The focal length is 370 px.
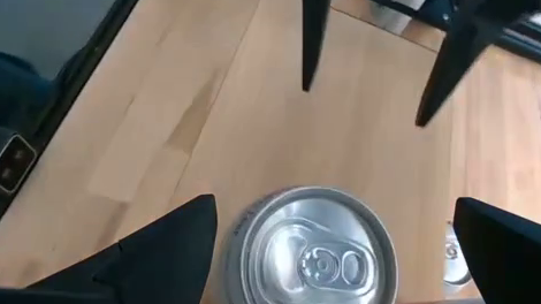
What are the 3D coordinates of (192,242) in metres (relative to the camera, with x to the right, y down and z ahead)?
(-0.018, 0.021, 0.090)

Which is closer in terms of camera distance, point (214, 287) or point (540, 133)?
point (214, 287)

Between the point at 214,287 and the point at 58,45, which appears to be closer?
the point at 214,287

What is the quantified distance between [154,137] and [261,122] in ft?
0.583

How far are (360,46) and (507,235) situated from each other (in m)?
0.275

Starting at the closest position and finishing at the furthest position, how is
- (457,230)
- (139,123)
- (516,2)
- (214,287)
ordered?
(457,230)
(516,2)
(214,287)
(139,123)

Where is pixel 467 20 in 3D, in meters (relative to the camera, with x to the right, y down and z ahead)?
(0.091, -0.061, 0.161)

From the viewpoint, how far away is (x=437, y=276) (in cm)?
25.5

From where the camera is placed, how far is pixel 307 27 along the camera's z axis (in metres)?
0.173

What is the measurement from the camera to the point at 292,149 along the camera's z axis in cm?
27.4

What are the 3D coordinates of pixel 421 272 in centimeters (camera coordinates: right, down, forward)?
(10.7, 8.5, 25.4)

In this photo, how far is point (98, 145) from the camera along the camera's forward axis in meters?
0.398

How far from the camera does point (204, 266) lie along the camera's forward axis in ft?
0.318

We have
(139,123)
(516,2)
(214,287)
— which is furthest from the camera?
(139,123)

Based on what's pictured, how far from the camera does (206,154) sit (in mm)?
260

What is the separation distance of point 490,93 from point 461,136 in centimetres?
11.0

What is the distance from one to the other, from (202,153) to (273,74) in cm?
8.8

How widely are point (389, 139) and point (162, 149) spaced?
239 millimetres

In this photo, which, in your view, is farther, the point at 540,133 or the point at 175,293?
the point at 540,133

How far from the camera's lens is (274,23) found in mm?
318

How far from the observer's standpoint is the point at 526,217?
1.525ft

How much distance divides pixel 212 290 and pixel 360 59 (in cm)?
22.1

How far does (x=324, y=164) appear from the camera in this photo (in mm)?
273
